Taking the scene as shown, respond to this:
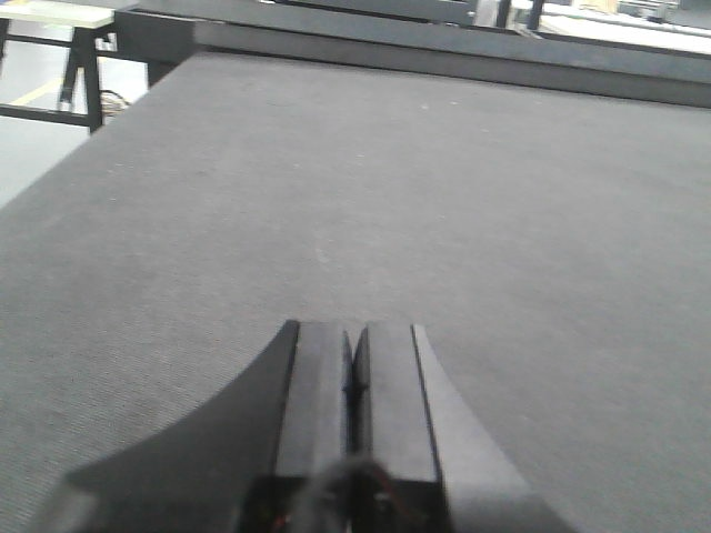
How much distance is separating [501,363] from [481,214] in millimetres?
200

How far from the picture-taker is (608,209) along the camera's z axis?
526 millimetres

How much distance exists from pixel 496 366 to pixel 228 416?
0.804 feet

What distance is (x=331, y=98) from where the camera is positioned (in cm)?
77.5

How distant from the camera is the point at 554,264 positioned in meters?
0.413

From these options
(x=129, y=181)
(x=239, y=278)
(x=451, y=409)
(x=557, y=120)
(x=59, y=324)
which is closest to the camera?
(x=451, y=409)

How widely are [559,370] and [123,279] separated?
0.259m

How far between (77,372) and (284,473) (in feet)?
0.750

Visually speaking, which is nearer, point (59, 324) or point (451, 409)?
point (451, 409)

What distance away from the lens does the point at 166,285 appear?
333 mm

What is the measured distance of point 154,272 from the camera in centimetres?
34.5

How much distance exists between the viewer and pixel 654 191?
1.915 ft

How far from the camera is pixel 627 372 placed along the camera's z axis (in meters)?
0.308

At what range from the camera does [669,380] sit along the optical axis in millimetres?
306

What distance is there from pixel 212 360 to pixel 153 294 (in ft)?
0.233

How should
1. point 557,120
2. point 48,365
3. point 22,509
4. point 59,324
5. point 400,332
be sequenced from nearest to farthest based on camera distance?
point 400,332
point 22,509
point 48,365
point 59,324
point 557,120

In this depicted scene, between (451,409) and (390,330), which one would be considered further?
(390,330)

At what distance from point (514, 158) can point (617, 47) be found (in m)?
0.583

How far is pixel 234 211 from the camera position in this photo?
432 millimetres

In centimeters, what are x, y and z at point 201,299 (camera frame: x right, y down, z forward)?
(-8.3, 3.4, 32.4)

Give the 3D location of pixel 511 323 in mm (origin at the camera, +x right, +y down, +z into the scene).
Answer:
(104, 50, 339)

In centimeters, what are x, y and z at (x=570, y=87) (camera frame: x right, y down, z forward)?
(42.6, -29.0, 103.3)

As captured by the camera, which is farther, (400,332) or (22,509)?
(22,509)
